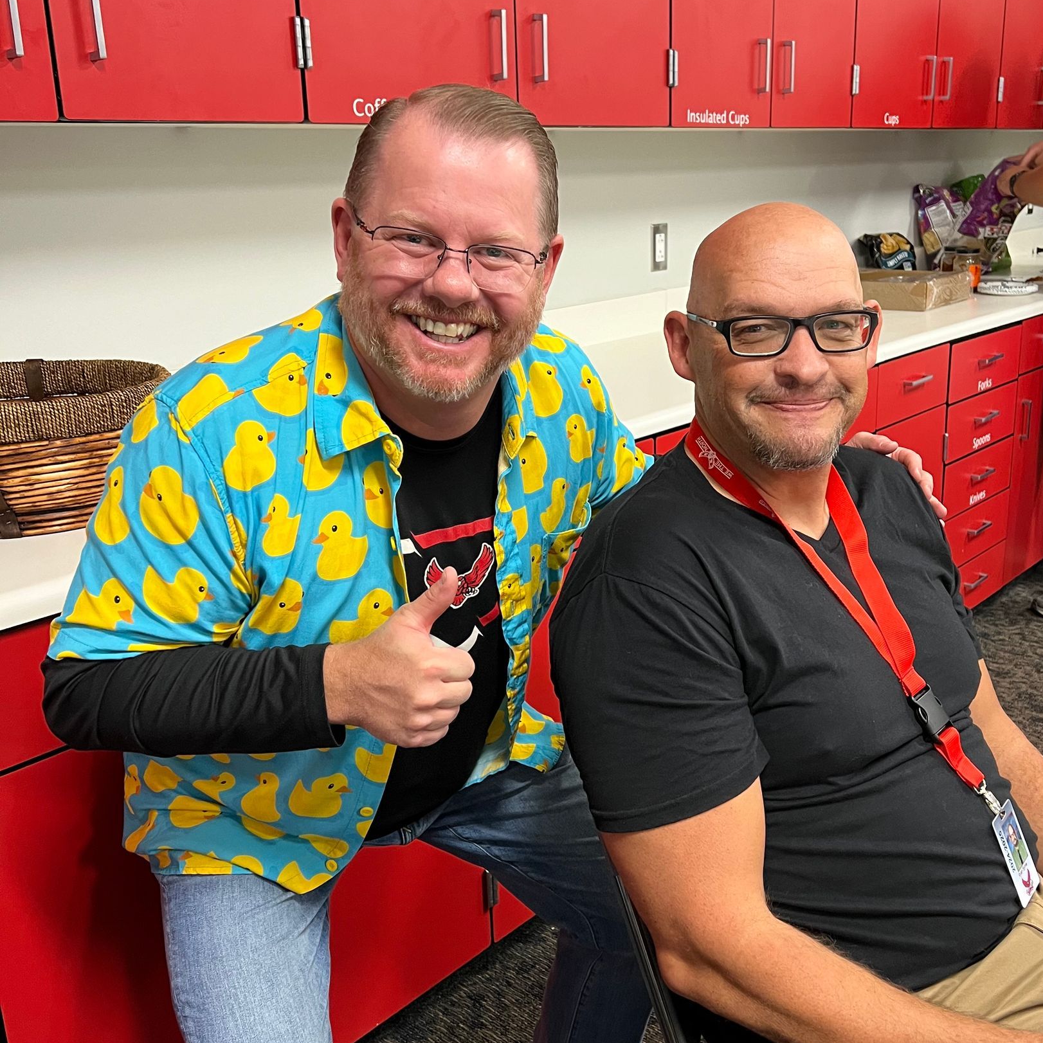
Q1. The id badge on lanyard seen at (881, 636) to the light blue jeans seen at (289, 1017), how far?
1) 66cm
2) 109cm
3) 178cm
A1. 1)

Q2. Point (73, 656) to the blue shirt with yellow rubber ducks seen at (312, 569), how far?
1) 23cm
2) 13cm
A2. 1)

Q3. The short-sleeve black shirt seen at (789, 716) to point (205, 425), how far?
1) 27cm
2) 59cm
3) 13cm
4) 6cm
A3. 2)

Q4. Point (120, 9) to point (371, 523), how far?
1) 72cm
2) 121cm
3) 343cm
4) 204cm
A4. 1)

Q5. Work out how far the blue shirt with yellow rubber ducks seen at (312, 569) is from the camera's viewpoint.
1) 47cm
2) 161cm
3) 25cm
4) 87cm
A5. 2)

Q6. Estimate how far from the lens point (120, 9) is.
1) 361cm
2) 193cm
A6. 2)

